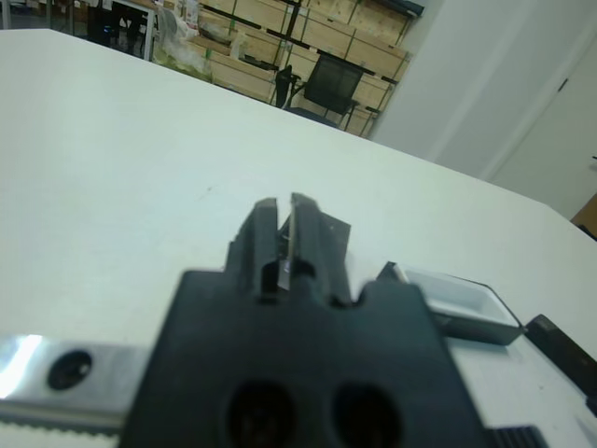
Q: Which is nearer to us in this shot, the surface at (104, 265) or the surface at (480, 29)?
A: The surface at (104, 265)
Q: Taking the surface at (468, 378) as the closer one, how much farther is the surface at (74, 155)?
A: 0.2 feet
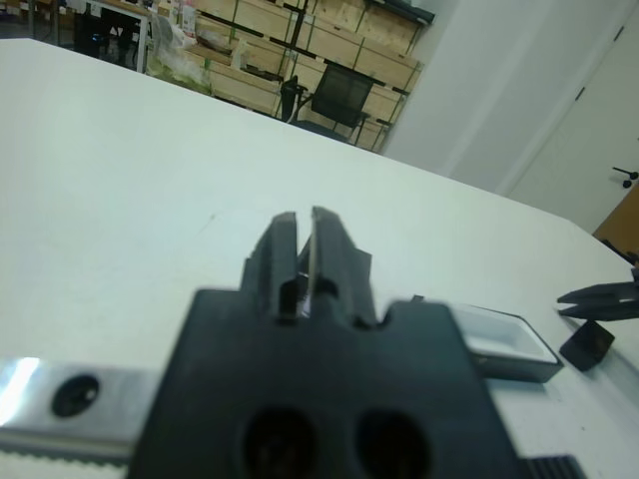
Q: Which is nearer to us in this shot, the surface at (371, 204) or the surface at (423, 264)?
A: The surface at (423, 264)
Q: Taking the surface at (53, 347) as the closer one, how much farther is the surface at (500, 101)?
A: 9.2 feet
